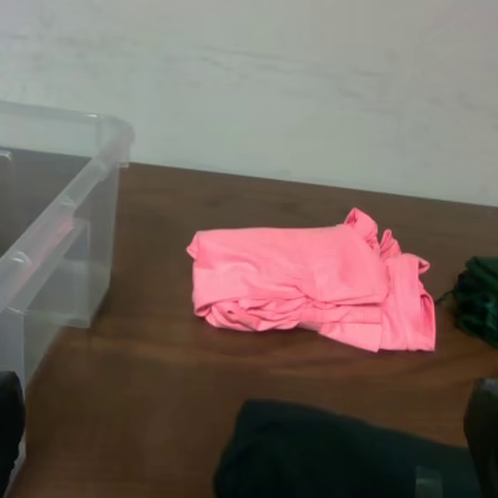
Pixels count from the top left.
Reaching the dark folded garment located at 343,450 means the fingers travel 0.055 meters to the right, 0.135 meters down and 0.108 meters forward.
